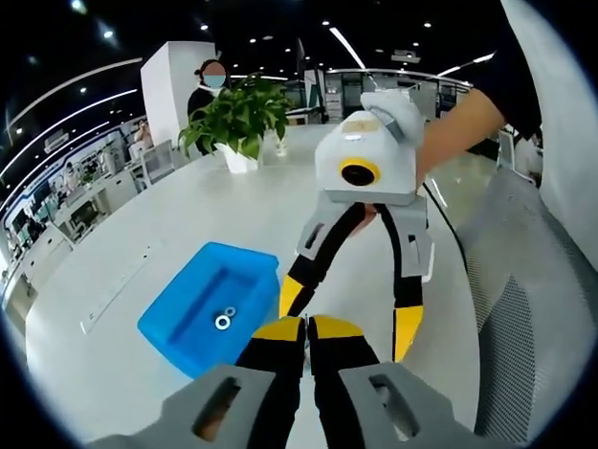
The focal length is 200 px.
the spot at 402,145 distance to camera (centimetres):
12.0
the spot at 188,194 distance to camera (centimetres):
60.0
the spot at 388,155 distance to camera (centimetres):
11.0
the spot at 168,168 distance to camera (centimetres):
205.6
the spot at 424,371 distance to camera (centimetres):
13.4
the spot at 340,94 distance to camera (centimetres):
515.3
